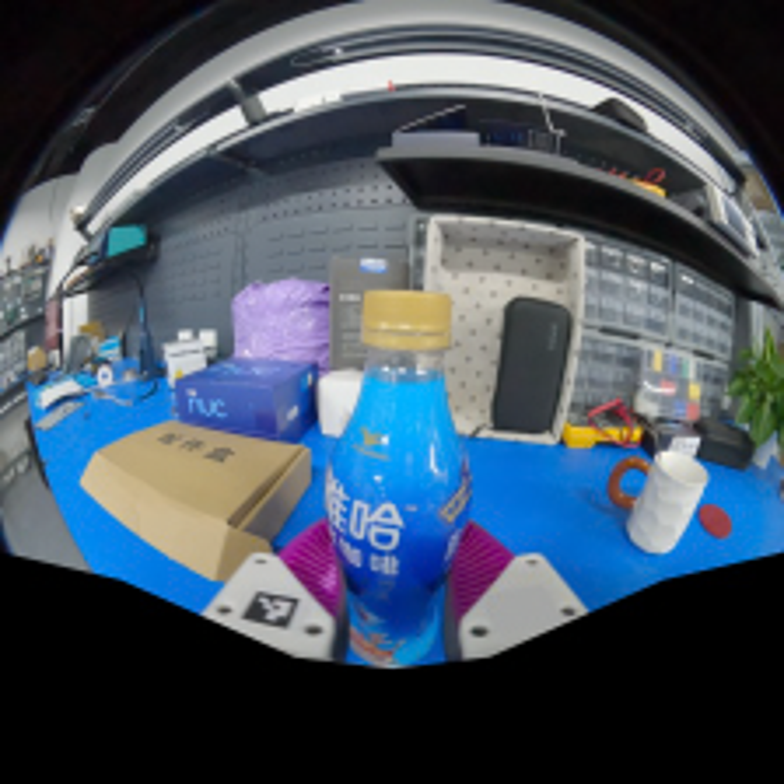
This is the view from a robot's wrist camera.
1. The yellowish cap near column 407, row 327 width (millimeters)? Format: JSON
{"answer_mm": 16}
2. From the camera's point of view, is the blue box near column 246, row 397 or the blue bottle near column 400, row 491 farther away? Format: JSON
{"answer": "blue box"}
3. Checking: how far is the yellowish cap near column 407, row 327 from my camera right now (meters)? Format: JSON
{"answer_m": 0.082}
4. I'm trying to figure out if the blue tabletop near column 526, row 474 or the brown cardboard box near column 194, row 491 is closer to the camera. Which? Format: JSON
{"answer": "brown cardboard box"}
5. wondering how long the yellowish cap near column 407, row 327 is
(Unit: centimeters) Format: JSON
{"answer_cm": 2.5}
